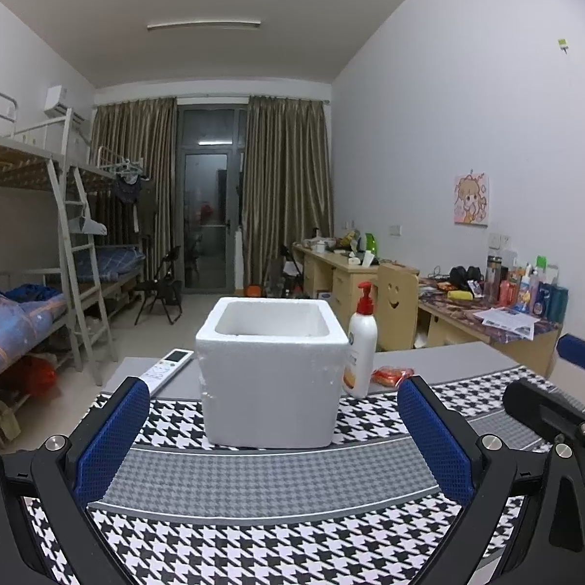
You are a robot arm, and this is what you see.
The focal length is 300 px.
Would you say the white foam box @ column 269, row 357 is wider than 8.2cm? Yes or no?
yes
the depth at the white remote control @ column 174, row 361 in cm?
56.0cm
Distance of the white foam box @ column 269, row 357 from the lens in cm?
32.7cm
